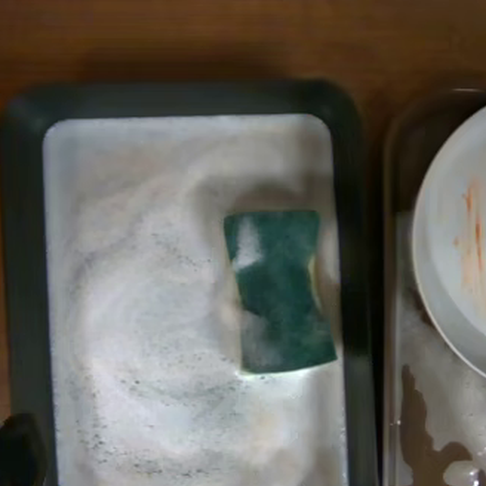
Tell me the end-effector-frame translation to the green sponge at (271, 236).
left by 0.6 cm, then down by 2.8 cm, then forward by 17.2 cm
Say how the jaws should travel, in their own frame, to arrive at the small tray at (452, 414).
right by 10.8 cm, then down by 14.6 cm, then forward by 16.2 cm
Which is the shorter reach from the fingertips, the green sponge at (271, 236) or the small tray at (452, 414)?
the green sponge
